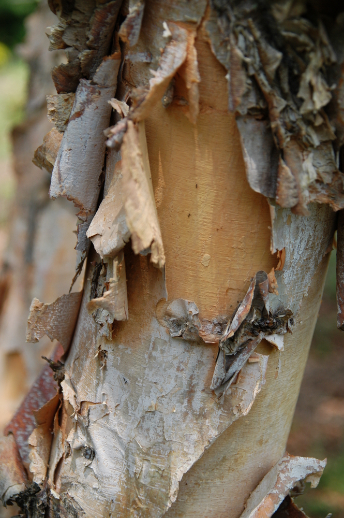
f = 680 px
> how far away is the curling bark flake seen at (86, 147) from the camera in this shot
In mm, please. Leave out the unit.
380
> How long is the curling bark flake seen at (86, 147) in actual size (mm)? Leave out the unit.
115
